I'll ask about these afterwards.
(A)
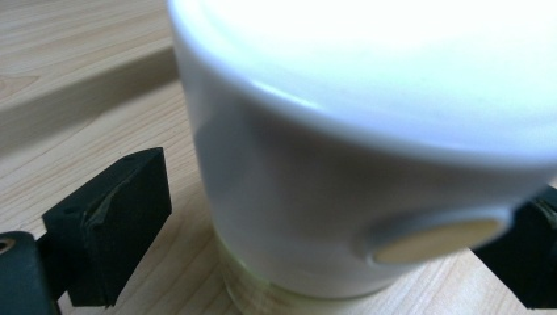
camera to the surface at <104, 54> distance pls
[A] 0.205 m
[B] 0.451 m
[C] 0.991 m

A

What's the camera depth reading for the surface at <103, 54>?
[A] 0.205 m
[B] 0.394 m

A

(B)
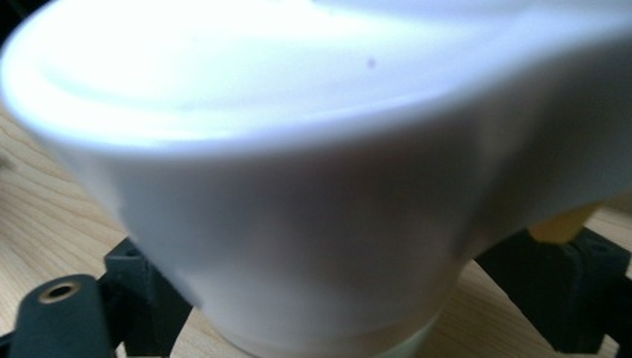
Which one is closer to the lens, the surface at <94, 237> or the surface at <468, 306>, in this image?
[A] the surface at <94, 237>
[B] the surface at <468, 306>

B

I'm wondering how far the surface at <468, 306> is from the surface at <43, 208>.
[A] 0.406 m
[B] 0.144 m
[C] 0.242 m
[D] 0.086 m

C

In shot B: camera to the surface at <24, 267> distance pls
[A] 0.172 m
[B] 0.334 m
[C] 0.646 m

A

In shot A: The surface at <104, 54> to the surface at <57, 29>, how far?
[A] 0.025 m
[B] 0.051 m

B

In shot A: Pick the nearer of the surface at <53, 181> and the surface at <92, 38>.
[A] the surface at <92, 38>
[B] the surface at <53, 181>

B

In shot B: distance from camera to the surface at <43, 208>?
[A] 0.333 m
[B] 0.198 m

B

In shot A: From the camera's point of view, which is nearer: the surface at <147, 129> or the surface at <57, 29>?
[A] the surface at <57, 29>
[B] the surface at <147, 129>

B

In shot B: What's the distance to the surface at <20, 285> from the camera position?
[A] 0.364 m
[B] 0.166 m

B

